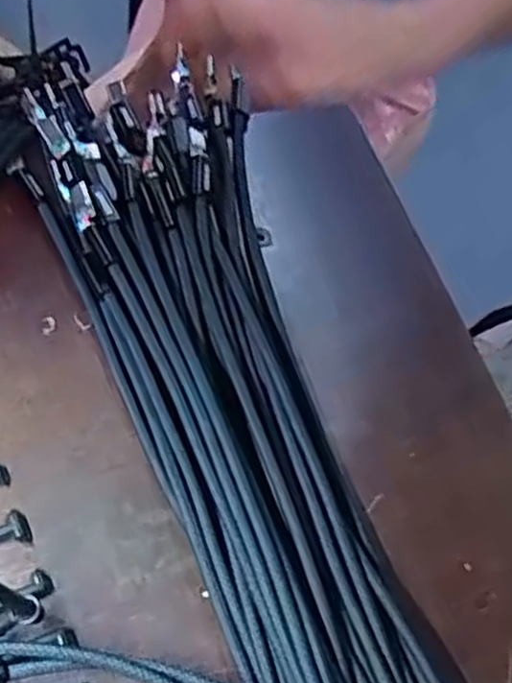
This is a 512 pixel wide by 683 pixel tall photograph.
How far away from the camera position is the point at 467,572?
25.8cm

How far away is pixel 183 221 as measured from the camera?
307mm

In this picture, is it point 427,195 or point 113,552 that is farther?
point 427,195

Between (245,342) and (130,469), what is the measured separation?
0.211 ft

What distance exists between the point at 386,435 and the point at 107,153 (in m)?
0.163

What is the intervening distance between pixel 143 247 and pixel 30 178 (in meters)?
0.059

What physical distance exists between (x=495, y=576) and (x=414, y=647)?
43 millimetres

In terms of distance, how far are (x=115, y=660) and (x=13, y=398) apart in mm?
104

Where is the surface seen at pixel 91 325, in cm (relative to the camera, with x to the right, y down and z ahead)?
(-6.2, -0.5, 28.6)

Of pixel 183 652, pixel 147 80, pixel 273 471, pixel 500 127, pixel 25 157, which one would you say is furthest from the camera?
pixel 500 127

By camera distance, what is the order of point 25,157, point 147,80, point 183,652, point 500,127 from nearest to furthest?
1. point 183,652
2. point 25,157
3. point 147,80
4. point 500,127

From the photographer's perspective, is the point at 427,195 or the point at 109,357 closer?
the point at 109,357

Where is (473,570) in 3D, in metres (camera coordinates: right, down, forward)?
(0.072, 0.077, 0.259)

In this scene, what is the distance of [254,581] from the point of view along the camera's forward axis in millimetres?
233

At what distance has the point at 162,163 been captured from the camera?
0.322 m

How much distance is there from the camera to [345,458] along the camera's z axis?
0.906 ft

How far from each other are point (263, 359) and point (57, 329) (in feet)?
0.254

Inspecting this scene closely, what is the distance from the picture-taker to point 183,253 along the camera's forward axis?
0.985 feet

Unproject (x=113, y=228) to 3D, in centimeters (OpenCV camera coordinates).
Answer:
(-5.6, -4.2, 29.9)

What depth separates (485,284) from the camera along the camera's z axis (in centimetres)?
104.8

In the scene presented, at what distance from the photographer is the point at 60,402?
265 millimetres

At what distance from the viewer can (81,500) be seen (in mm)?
245

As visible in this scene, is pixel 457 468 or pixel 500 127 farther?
pixel 500 127
